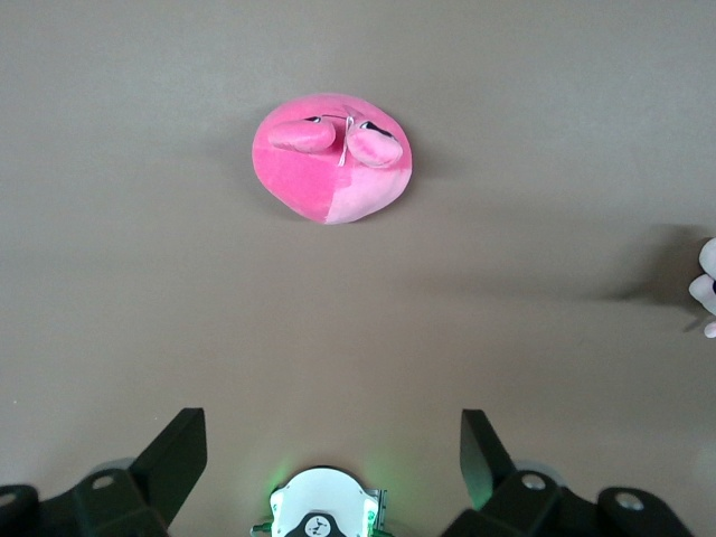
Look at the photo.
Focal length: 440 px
Does the pink toy at (331, 156) sit on the left-hand side of the gripper in this picture? Reply YES or NO.
YES
how far is the pink toy at (331, 156) in front of gripper along the direction its pointing
A rough figure will do.
About 28 cm.
